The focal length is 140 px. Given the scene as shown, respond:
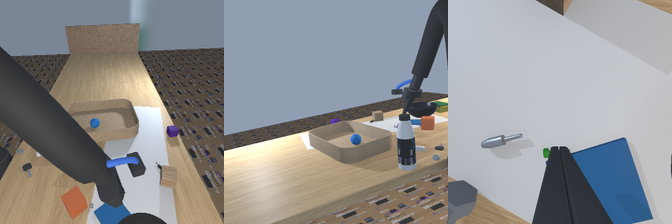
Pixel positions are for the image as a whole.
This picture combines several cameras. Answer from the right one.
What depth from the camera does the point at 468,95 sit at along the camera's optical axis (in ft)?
0.423

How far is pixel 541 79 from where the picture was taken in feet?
0.421

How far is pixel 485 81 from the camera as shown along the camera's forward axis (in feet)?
0.423

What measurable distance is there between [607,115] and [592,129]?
0.018 m

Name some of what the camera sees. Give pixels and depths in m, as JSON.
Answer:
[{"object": "bolt", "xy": [448, 209], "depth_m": 0.096}, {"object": "plug", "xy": [499, 140], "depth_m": 0.118}, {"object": "tile", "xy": [615, 181], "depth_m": 0.121}]

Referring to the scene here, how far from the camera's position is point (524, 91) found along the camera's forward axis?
0.128 meters

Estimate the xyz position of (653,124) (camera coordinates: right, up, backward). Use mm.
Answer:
(79, -12, -126)

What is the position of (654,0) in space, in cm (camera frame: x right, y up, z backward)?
(7.7, 9.1, -12.9)

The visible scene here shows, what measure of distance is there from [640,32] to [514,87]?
11.8cm

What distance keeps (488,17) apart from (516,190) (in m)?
0.167

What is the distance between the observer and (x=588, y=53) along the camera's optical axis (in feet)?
0.421

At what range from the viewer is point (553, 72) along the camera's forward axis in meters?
0.128

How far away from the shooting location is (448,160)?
0.128 m

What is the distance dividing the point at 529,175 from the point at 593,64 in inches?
4.63

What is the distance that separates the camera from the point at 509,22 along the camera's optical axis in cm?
13.0
